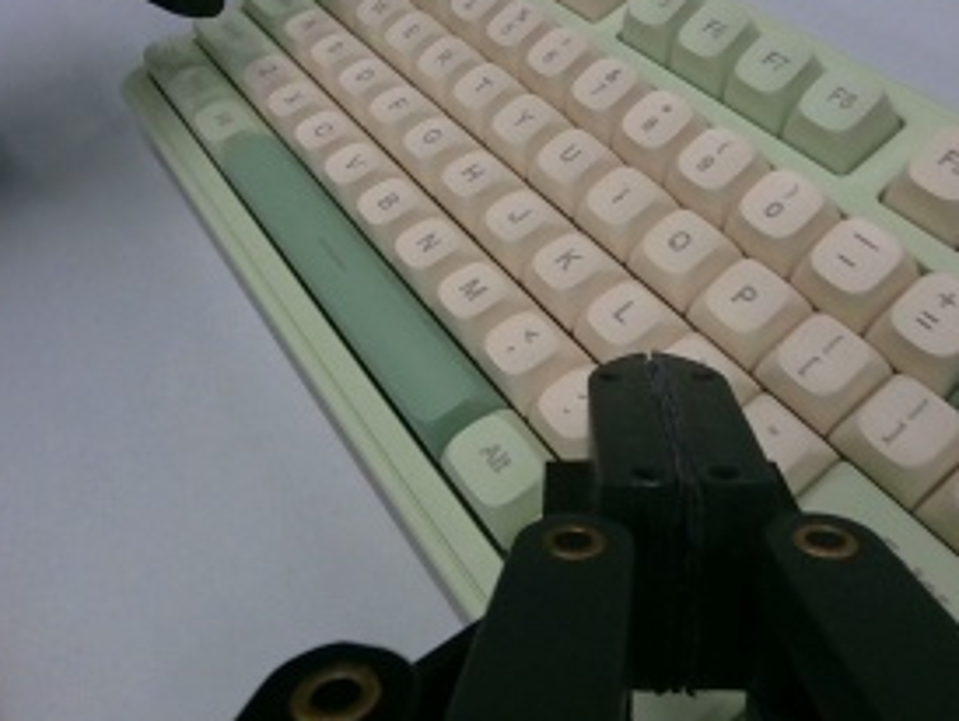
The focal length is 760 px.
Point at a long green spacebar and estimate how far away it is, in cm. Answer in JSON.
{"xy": [442, 393], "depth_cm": 15.1}
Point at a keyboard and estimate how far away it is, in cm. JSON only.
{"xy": [537, 169], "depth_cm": 17.8}
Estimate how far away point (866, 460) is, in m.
0.127
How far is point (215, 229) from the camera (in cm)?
20.1
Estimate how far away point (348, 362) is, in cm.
16.6
